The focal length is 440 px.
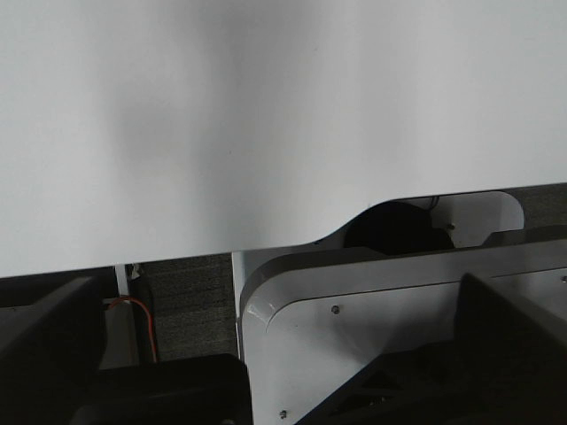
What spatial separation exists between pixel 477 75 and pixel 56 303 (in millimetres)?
217

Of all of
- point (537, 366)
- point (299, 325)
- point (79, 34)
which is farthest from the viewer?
point (299, 325)

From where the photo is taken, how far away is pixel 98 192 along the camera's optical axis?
0.22 m

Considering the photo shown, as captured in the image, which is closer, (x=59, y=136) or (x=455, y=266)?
(x=59, y=136)

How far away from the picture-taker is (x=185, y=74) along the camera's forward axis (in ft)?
0.68

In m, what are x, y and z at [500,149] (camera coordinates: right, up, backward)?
(0.121, 0.024, -0.243)

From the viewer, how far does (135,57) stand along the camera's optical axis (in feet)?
0.67

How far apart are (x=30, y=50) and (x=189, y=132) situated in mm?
76

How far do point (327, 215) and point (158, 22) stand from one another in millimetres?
127

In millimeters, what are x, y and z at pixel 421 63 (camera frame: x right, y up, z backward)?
(71, 66, -224)

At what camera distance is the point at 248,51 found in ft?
0.69

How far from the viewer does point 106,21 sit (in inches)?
7.76

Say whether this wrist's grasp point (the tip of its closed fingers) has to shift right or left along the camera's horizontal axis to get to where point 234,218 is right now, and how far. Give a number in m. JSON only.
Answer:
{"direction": "left", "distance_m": 0.025}

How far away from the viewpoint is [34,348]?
0.289 ft

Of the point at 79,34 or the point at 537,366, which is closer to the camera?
the point at 537,366

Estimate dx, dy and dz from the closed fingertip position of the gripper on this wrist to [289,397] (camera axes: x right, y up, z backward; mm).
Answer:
(8, -195, -370)

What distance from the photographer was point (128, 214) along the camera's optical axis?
22.2 centimetres

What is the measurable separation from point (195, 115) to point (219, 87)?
1.8 centimetres

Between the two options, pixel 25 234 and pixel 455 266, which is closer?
pixel 25 234

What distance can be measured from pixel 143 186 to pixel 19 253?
6.9 centimetres

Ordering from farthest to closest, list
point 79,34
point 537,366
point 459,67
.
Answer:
point 459,67
point 79,34
point 537,366

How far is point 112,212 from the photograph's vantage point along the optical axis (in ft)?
0.72

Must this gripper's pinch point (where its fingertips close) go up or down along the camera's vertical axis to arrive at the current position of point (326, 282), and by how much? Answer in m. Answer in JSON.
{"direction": "down", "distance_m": 0.062}

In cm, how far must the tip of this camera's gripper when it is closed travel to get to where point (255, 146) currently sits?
11.7

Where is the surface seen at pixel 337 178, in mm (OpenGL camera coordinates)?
(30, 8, -234)

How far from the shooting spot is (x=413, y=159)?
238 millimetres

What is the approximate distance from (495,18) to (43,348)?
236 millimetres
